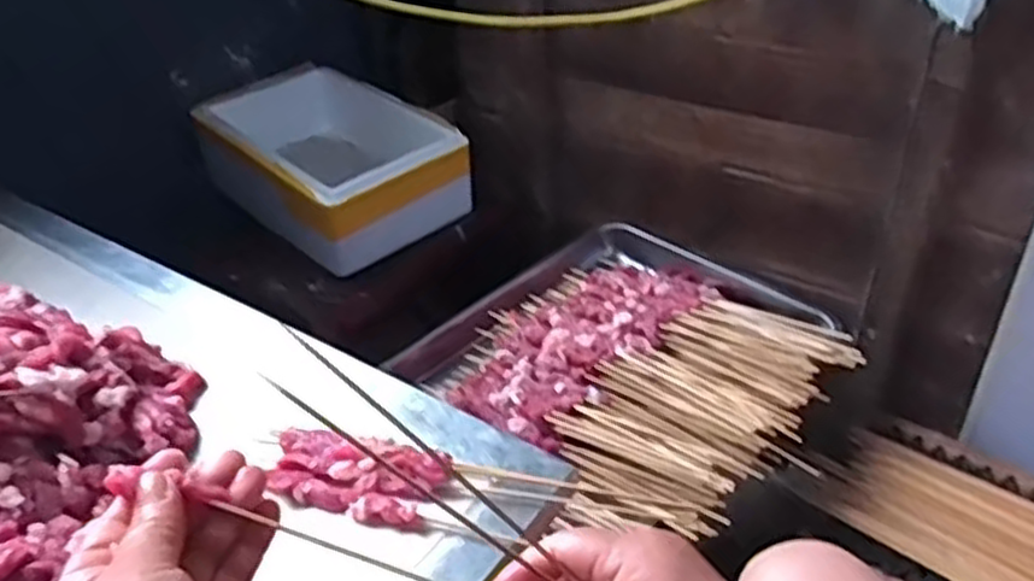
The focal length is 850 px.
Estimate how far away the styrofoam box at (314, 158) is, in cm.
116.1
